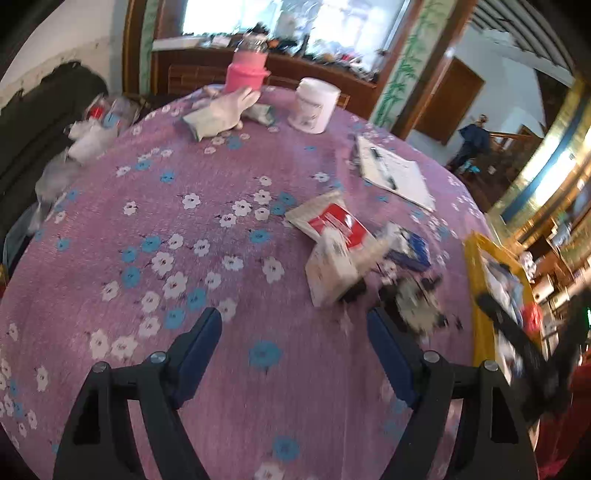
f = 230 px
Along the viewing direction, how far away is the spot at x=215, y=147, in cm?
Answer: I'd say 32.2 centimetres.
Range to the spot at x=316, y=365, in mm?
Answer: Close to 180 millimetres.
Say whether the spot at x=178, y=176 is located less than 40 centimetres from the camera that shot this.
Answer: yes
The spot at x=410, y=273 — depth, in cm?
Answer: 27.5 centimetres.
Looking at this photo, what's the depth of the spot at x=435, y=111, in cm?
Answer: Somewhere near 334.6 centimetres.
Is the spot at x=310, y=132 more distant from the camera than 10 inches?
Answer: yes
